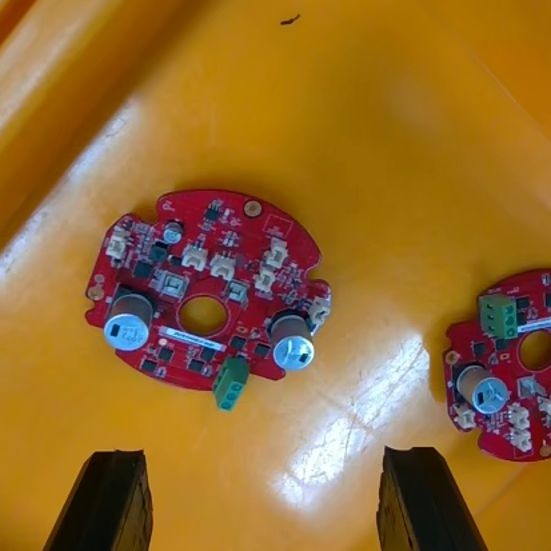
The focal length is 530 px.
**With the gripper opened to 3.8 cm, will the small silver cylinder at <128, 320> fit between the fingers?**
Yep

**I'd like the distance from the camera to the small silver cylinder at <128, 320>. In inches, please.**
Roughly 7.4 in from the viewpoint.

